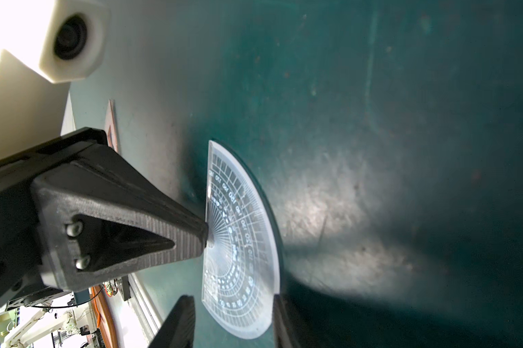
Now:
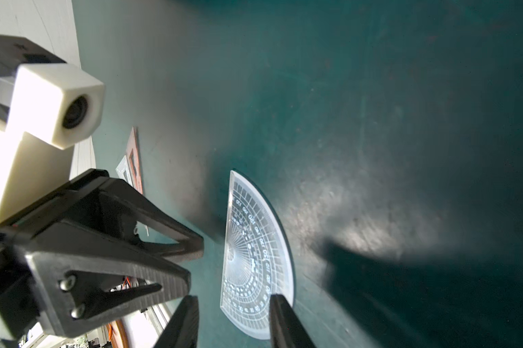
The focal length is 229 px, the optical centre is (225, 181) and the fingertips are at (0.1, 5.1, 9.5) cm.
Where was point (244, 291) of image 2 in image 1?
[225, 282]
